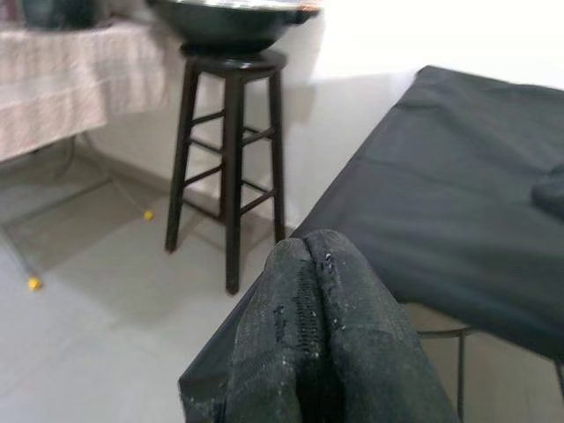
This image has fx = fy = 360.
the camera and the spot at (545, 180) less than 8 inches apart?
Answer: nope
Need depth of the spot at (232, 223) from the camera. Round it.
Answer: 97 centimeters
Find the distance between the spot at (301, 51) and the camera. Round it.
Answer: 97 centimeters
